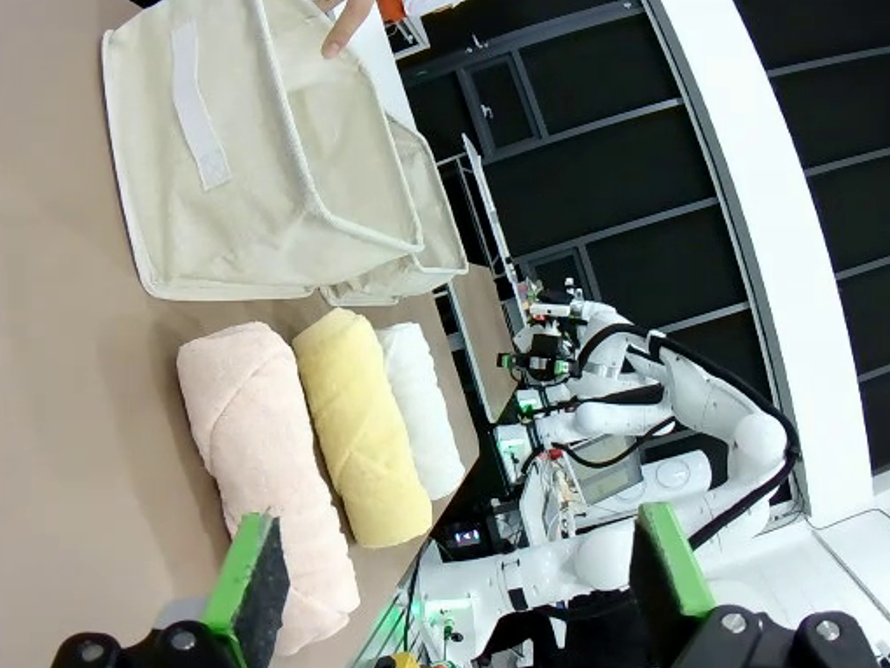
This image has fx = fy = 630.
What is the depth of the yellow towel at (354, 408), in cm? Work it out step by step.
Physical size ≈ 21.6 cm
Endpoints: (325, 317), (397, 543)
Size in the image = sqrt((397 - 325)^2 + (543 - 317)^2) = 237 px
Depth = focal length * physical size / size in the image = 630 * 21.6 / 237 = 57.4 cm
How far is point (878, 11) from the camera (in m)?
3.261
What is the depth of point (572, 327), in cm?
121.4
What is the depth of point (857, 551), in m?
3.145
